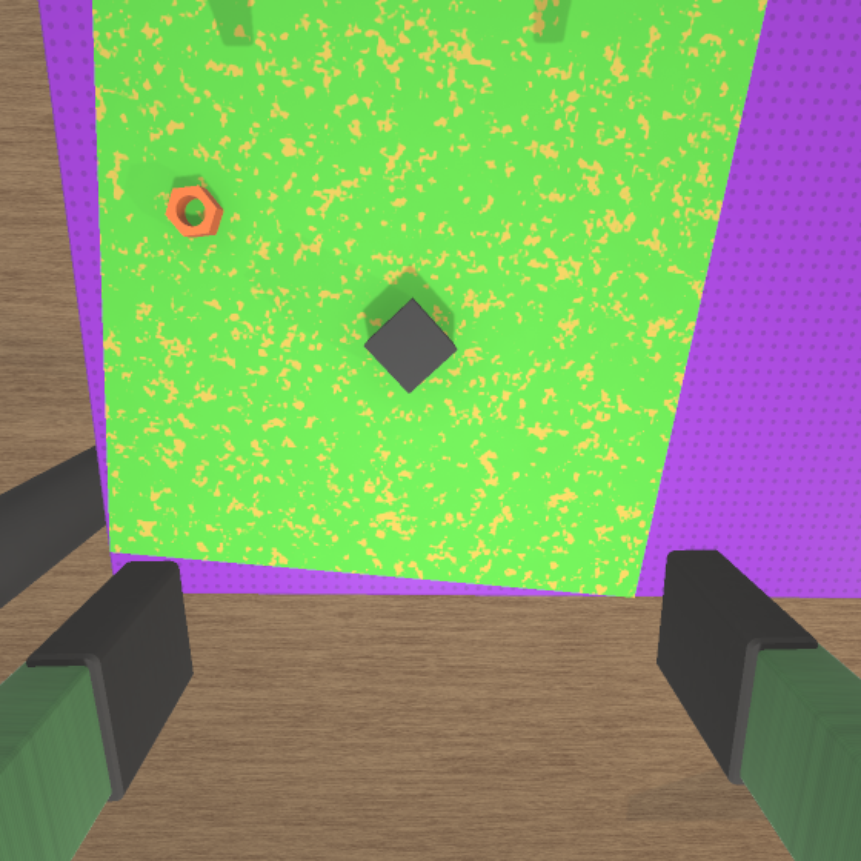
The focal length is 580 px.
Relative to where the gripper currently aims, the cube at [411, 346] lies 0.006 m left and 0.022 m up.
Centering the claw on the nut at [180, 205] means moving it 0.138 m left and 0.100 m up.
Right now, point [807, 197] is 0.377 m from the gripper tips.
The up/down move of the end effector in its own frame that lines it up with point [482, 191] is 0.109 m up.
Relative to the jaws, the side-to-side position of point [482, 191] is 0.037 m right.
